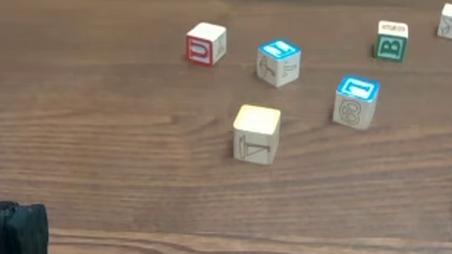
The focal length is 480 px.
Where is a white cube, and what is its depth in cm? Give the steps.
Position in the image: (279, 53)
Edge pixels: (276, 86), (280, 40)
Size in the image = sqrt((280 - 276)**2 + (86 - 40)**2) = 46 px
True size ~ 4.3 cm
Distance from the camera = focal length * true size / size in the image = 480 * 4.3 / 46 = 44.9 cm
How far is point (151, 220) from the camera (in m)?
0.303
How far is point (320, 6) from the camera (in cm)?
61.4
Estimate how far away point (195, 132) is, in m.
0.383
